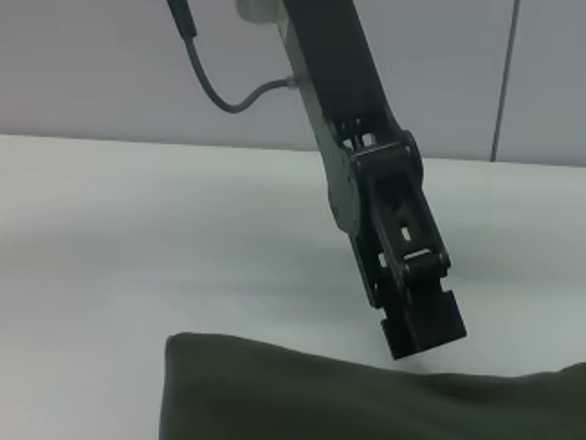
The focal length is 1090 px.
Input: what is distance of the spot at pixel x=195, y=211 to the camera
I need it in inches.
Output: 24.6 inches.
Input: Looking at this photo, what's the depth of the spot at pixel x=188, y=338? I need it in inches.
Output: 18.9 inches.
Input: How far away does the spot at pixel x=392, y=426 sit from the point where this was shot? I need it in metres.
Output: 0.415 metres.
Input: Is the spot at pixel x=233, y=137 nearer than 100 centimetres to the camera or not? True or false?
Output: True.
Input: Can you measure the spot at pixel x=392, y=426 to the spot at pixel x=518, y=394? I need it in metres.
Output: 0.066 metres.
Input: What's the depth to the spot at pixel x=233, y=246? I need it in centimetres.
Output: 58.6 centimetres.
